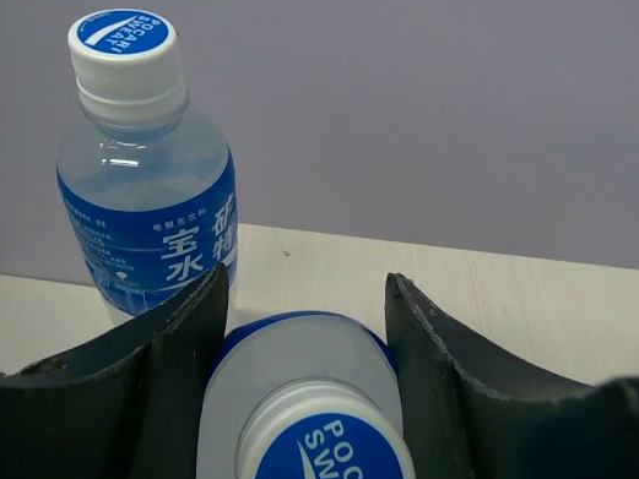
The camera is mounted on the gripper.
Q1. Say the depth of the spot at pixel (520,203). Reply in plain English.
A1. It's roughly 49.1 centimetres from the lens.

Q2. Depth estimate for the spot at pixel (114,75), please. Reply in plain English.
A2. About 13.1 centimetres from the camera.

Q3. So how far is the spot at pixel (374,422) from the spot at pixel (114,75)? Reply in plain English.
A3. Just about 11.3 centimetres.

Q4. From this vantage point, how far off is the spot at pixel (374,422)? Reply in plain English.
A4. Estimated at 11.1 centimetres.

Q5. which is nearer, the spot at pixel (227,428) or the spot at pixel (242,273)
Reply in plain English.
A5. The spot at pixel (227,428) is the nearer one.

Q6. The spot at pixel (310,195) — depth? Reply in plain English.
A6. I'd say 51.4 centimetres.

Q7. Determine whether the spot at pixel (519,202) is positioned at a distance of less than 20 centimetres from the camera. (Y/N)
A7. N.

